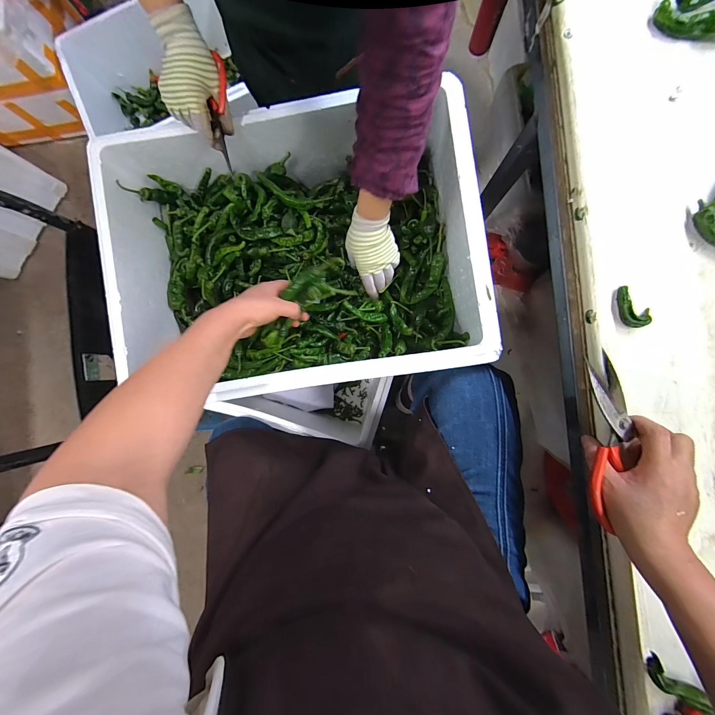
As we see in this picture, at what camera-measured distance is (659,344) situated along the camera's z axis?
1.198ft

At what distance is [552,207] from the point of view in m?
0.399

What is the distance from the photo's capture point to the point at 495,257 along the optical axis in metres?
0.888

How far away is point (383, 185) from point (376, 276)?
0.552 feet

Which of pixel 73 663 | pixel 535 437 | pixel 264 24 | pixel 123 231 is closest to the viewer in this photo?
pixel 73 663

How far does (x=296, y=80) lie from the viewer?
1.620ft

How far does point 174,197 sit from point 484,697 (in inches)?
30.42

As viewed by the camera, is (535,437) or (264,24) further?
(535,437)

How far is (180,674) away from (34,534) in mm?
126

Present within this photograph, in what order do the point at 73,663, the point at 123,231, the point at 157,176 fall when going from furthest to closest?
the point at 157,176
the point at 123,231
the point at 73,663

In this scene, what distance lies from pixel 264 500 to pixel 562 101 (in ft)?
2.298

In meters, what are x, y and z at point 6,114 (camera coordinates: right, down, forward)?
(-1.363, -0.941, 1.173)

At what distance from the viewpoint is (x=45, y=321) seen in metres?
1.225

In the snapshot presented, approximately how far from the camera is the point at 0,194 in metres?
0.543

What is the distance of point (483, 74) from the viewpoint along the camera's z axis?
1.024m

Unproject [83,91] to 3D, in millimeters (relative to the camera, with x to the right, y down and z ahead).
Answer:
(-982, -953, 1085)

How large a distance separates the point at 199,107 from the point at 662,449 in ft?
2.301

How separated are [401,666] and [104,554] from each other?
19.4 cm

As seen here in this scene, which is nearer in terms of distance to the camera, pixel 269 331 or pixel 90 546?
pixel 90 546

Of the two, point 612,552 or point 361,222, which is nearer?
point 612,552

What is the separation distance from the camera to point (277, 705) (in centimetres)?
15.7

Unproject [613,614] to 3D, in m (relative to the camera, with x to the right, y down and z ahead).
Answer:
(0.307, 0.309, 0.363)

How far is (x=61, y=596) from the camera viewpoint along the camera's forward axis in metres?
0.163
